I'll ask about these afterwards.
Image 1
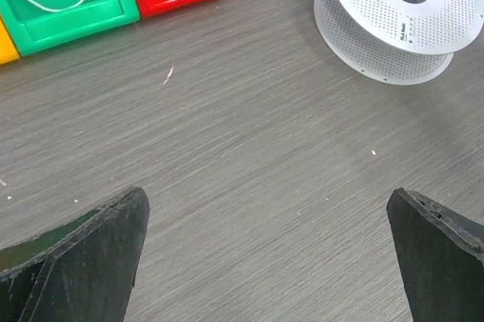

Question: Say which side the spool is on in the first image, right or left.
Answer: Right

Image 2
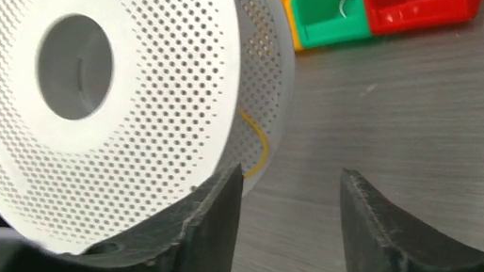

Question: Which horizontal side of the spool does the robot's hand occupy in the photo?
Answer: Right

